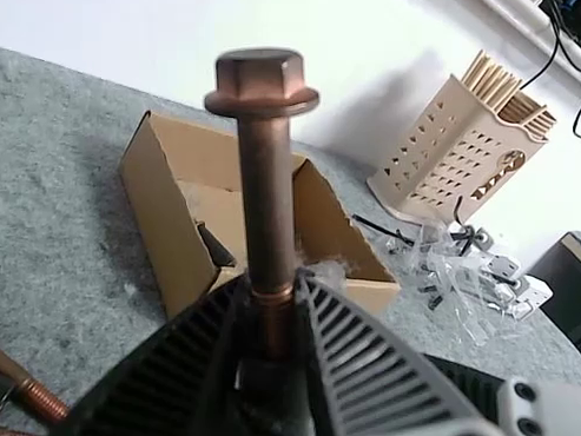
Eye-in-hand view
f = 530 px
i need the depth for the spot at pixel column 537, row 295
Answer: 24.1 in
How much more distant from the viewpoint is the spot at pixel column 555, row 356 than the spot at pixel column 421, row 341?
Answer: 5.0 in
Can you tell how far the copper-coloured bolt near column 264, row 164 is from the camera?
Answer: 4.1 in
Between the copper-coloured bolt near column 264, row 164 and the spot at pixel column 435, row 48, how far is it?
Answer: 22.5 in
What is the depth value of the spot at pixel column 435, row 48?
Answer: 24.3 in
